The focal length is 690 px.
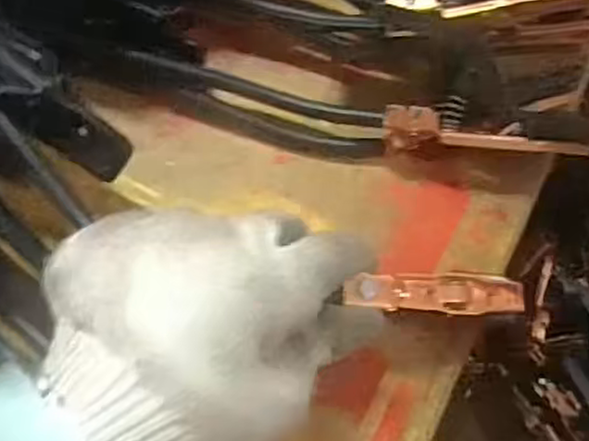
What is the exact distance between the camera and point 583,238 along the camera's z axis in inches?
21.31

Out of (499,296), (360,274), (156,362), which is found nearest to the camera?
(156,362)

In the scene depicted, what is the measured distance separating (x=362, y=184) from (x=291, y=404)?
0.421ft

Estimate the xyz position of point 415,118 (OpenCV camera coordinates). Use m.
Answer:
(0.055, -0.046, 0.311)

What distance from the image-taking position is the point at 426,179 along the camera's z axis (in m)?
0.333

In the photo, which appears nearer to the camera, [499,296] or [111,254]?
[111,254]

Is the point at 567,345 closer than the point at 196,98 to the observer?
No

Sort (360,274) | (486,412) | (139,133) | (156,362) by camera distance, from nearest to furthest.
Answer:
(156,362) → (360,274) → (139,133) → (486,412)

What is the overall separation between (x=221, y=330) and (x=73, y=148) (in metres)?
0.125

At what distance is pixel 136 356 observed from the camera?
0.709ft

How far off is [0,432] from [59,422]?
0.017m

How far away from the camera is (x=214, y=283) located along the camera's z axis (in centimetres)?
21.6

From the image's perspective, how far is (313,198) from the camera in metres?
0.337

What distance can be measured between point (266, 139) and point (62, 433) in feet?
0.563

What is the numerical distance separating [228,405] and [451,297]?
4.63 inches

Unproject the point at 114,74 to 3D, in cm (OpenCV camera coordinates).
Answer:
(-8.7, -7.1, 33.7)

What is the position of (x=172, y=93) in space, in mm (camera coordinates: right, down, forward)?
(-60, -63, 343)

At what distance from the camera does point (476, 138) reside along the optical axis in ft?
1.023

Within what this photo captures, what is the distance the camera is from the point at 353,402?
1.025 feet

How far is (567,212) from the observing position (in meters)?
0.544

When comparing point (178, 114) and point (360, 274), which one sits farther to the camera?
point (178, 114)

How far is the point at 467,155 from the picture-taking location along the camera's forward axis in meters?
0.331

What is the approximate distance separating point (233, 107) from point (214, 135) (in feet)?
0.055
